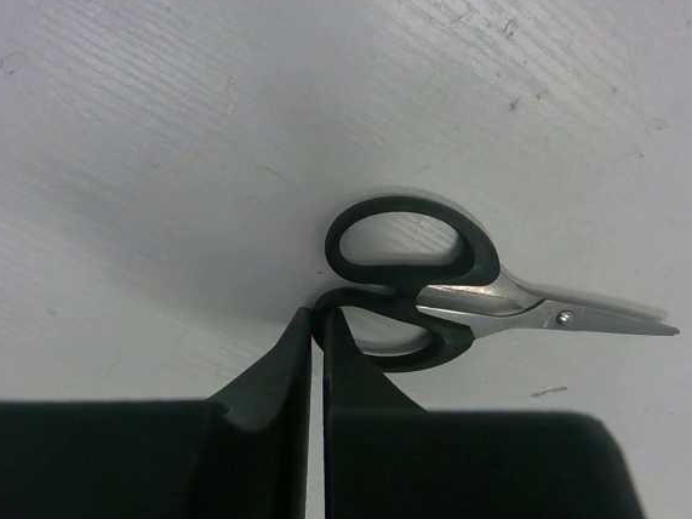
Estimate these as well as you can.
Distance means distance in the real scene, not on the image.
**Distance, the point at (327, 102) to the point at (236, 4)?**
It comes to 30 millimeters.

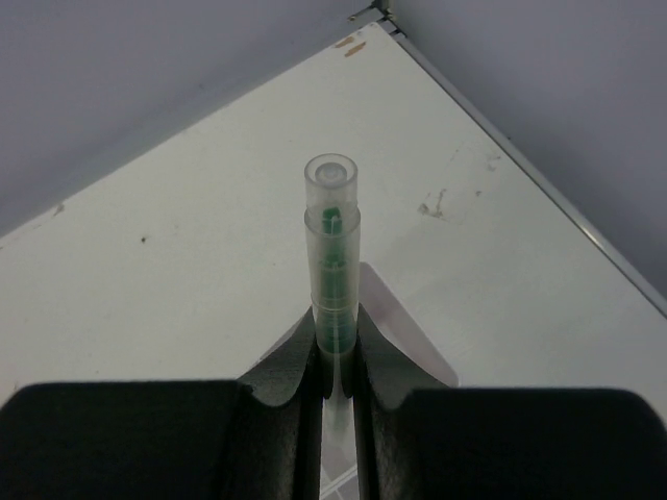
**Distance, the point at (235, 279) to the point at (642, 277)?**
It comes to 383 millimeters.

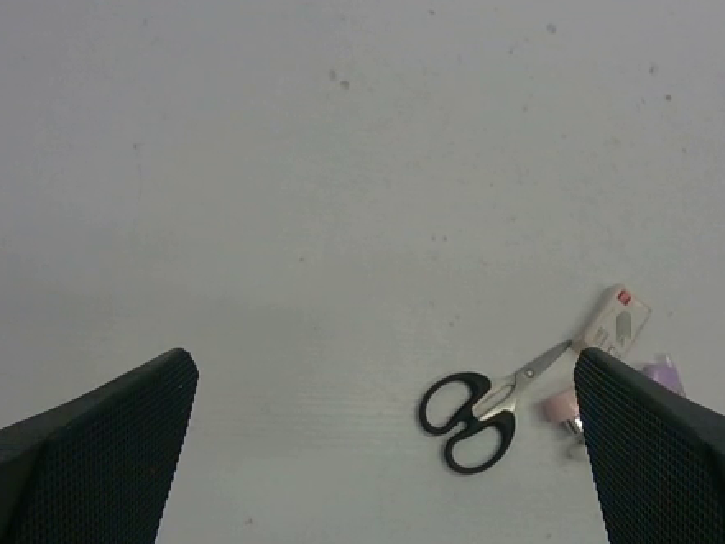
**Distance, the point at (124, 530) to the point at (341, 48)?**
It comes to 399 millimeters.

